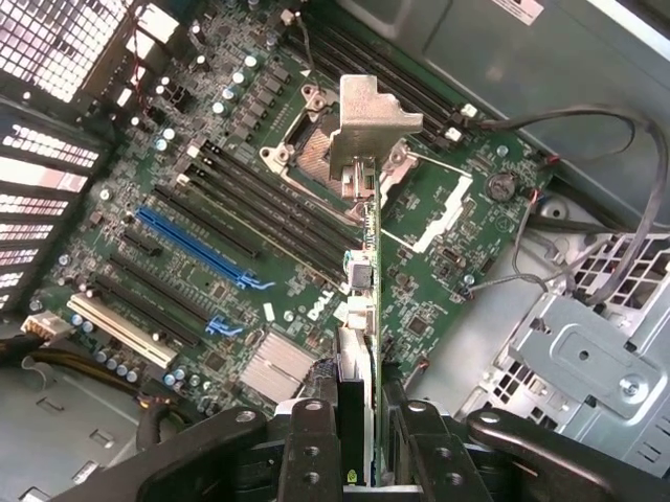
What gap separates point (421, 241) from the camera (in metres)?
0.266

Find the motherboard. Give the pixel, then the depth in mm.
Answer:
[440,263], 317 mm

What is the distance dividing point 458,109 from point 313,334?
197mm

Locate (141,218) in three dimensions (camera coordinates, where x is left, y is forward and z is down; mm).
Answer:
(141, 301, -28)

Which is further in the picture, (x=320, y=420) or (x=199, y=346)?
(x=199, y=346)

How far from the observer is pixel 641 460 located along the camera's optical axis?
0.246 m

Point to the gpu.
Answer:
(360, 283)

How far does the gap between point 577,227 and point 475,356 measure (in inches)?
5.23

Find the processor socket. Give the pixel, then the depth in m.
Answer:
[290,153], 0.306 m

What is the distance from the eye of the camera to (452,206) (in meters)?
0.262

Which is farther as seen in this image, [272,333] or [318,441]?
[272,333]

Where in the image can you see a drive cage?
[586,361]

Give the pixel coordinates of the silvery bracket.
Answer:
[366,120]

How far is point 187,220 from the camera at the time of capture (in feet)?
1.012

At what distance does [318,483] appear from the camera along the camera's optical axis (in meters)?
0.075

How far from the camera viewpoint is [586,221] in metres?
0.336

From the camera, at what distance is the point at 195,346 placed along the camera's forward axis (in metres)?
0.312

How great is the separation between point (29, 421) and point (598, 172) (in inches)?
15.91

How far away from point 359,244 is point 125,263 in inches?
6.99

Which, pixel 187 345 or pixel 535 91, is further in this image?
pixel 187 345

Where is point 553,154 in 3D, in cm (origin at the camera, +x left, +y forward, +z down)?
(-16.4, 30.6, -7.6)

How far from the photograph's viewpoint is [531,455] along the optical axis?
9.2cm
